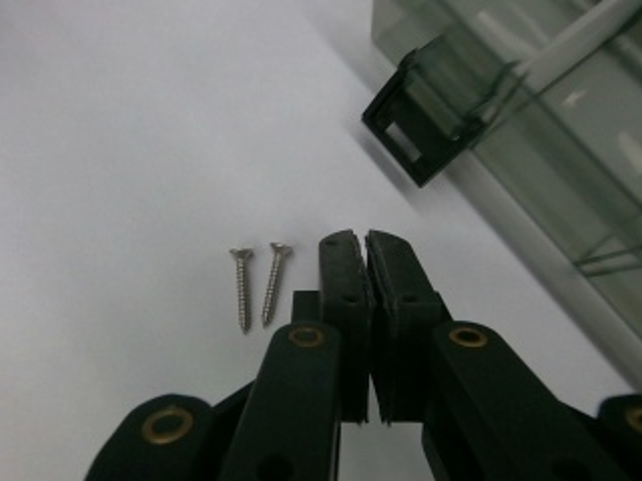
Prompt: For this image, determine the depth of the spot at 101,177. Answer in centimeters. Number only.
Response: 13.9

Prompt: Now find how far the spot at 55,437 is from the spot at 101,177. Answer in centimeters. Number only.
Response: 7.8

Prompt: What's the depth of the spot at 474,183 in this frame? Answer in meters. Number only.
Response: 0.131

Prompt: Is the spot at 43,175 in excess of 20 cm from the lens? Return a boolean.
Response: false

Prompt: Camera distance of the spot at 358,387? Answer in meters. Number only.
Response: 0.075

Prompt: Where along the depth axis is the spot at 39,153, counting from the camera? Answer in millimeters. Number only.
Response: 141

